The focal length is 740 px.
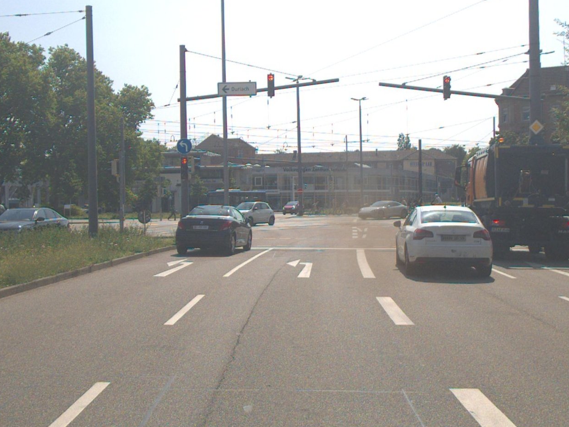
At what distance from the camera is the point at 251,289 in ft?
42.8

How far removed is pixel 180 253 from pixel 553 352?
50.7 ft

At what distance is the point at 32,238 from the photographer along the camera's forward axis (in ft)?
57.0

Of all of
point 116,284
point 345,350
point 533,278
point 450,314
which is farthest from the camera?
point 533,278

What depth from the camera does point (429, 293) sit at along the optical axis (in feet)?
41.8

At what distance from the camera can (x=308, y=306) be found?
10.9m

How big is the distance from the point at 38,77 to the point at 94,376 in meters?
78.0

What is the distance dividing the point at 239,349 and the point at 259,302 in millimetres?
3514

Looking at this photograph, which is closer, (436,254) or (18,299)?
(18,299)

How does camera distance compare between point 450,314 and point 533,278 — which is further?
point 533,278

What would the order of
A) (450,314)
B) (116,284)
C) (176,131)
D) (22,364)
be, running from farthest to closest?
1. (176,131)
2. (116,284)
3. (450,314)
4. (22,364)

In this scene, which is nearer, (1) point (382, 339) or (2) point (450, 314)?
(1) point (382, 339)

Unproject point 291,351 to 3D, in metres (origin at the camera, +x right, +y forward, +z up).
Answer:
(0.07, 7.73, -1.37)

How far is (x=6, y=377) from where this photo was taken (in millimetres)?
6534

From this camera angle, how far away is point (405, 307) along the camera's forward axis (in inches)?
434

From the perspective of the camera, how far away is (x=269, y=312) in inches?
409

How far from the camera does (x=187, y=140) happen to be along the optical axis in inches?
1129

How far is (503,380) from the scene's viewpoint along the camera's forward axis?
6420 millimetres

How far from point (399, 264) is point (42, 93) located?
223 ft

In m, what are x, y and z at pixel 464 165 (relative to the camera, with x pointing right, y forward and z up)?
(6.15, 25.27, 1.56)

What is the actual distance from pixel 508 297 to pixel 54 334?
292 inches

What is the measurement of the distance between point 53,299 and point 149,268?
5.45 metres

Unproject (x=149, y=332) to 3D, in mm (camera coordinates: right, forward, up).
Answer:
(-1599, 8770, -1335)
